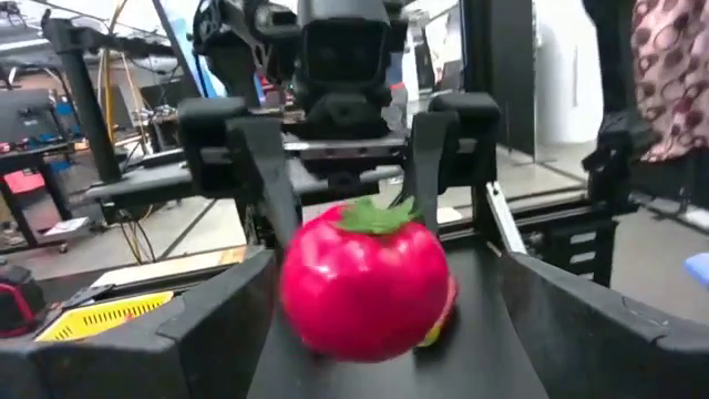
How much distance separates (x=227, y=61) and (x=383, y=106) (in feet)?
1.261

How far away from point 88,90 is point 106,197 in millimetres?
267

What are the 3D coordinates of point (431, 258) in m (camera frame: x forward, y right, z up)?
(0.144, 0.030, -0.022)

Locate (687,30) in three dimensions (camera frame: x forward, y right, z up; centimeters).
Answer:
(192.7, 178.3, 93.3)

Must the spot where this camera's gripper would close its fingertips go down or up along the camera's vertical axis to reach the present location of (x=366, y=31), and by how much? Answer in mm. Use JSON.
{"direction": "up", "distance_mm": 109}

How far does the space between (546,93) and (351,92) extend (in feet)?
14.450

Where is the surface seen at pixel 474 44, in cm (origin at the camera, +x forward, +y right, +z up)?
(52.3, 17.1, 23.2)

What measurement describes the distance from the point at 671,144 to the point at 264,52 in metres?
2.694

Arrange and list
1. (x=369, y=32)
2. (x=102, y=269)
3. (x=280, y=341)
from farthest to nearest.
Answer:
(x=102, y=269), (x=280, y=341), (x=369, y=32)

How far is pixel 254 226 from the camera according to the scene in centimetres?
59.5

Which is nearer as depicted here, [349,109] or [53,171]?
[349,109]

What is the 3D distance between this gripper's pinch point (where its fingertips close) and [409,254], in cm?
3.1

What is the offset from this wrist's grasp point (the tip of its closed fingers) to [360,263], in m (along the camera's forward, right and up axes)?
(0.023, -0.009, -0.003)

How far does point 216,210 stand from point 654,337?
4044 millimetres

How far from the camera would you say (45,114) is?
3.368 m

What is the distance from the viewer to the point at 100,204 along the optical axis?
3.055 ft

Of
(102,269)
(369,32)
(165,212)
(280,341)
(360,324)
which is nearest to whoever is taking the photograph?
(360,324)

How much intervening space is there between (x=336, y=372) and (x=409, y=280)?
31.1 cm

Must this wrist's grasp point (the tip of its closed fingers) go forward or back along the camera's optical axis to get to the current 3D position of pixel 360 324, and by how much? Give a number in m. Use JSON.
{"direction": "forward", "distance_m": 0.023}

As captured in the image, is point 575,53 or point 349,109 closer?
point 349,109

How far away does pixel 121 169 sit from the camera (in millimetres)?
971

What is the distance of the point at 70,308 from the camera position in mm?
606

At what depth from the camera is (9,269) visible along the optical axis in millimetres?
2248

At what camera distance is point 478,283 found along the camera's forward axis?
51.4cm

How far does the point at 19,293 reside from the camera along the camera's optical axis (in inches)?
83.95

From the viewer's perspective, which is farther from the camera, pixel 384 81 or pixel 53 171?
pixel 53 171

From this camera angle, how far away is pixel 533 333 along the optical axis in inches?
3.47
